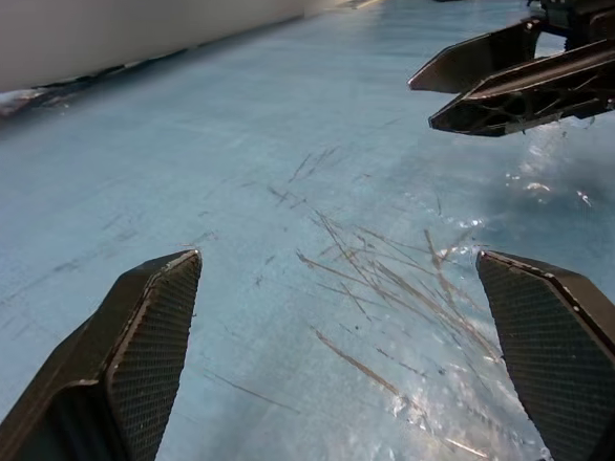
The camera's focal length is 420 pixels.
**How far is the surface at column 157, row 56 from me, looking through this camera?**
60.0 centimeters

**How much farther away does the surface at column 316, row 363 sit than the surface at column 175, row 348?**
6.7 centimeters

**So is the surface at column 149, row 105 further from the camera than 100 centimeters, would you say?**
No

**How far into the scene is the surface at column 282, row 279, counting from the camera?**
19.3 centimeters

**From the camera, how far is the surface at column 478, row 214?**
22.2 centimeters

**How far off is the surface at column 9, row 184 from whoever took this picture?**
30.4 centimeters

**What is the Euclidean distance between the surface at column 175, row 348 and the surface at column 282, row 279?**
10.7 centimeters

